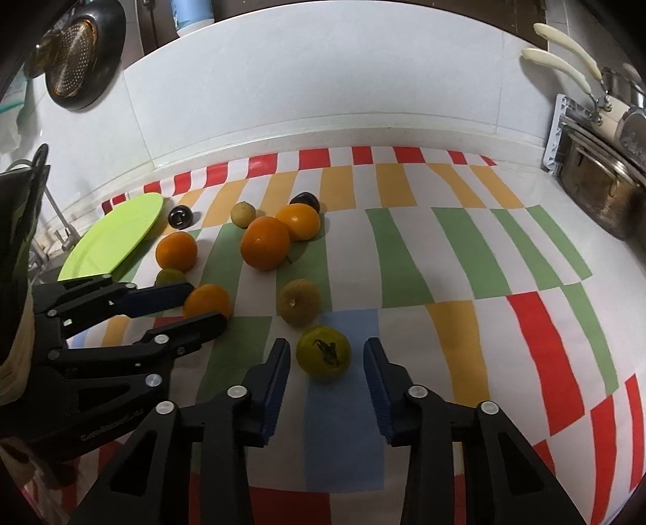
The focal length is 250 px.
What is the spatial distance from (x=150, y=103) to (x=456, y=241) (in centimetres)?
45.0

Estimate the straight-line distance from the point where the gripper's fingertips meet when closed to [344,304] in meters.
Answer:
0.039

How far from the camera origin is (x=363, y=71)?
0.245 m

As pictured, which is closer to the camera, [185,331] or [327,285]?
[185,331]

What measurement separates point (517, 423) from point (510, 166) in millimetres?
380

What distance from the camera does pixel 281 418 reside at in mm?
116

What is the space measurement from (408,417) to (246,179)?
332 mm

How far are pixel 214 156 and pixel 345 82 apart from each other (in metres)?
0.217

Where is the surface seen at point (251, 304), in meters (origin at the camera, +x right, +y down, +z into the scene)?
(-0.053, 0.019, 0.170)

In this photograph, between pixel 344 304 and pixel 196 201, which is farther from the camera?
pixel 196 201

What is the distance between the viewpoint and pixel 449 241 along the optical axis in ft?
0.633

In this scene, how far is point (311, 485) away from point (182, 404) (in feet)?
0.296

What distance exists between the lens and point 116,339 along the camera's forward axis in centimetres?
15.5

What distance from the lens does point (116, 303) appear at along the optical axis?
0.367 ft

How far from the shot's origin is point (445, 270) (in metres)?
0.173

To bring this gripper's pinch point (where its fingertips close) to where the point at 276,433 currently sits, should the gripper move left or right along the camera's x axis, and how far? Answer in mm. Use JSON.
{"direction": "left", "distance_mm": 27}

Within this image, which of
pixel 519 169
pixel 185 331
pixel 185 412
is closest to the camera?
pixel 185 412

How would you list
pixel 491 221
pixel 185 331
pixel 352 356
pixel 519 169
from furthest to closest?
1. pixel 519 169
2. pixel 491 221
3. pixel 352 356
4. pixel 185 331

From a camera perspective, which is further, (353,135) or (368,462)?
(353,135)

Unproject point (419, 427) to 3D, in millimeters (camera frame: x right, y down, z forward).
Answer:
(28, 45, 61)

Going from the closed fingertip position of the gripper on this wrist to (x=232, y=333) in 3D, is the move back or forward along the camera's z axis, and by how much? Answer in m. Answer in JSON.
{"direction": "forward", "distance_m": 0.025}

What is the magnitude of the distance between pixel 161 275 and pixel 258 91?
272 mm

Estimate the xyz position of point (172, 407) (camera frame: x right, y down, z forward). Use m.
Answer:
(-0.051, 0.043, 0.062)

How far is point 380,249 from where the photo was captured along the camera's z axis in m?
0.194

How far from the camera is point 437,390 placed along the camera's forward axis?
0.384 feet

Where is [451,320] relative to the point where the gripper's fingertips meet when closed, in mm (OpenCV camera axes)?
(79, -9, 16)

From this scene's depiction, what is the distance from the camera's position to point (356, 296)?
0.544ft
